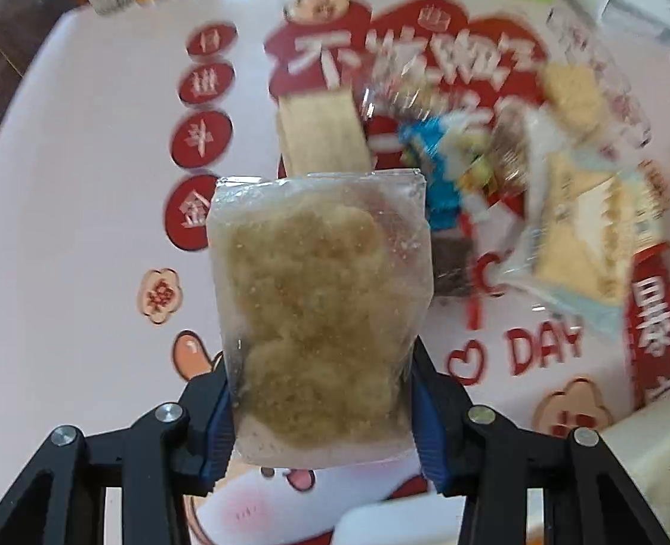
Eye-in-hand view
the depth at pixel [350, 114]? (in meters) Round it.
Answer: 0.24
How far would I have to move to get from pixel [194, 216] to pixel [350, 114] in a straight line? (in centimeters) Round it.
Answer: 13
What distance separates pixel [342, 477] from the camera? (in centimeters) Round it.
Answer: 20
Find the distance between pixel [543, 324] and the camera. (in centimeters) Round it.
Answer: 23
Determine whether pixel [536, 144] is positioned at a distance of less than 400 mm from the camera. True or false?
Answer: True.
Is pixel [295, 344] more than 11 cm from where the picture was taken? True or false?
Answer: False.
